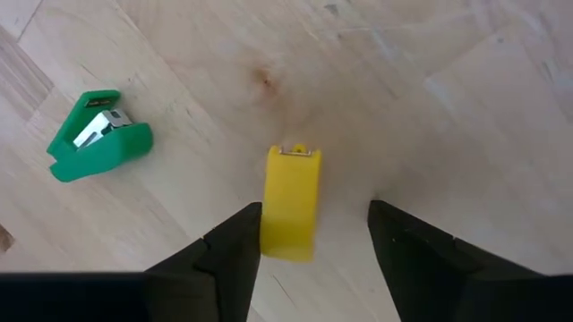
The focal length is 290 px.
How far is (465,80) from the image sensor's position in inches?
3.39

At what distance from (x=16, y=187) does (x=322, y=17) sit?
6.52 inches

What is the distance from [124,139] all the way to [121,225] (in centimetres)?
5.3

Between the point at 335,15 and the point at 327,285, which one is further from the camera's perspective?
the point at 327,285

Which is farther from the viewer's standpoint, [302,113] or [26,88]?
[26,88]

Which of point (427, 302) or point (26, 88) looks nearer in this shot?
point (427, 302)

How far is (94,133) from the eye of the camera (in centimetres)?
10.6

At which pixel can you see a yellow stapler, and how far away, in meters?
[291,202], 0.090 meters

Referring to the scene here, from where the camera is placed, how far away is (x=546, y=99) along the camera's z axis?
0.083 metres

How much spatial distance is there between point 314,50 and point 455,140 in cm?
5.3

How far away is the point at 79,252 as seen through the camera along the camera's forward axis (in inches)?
5.86

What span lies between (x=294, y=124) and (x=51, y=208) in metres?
0.131

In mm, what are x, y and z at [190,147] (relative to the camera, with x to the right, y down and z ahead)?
(-38, -6, 114)

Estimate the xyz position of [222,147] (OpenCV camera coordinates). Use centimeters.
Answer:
(-2.5, -0.6, 11.1)

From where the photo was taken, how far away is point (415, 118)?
9.2 cm

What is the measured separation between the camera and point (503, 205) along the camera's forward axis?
0.095m

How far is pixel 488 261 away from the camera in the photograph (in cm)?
6.2

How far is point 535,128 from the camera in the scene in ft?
0.282
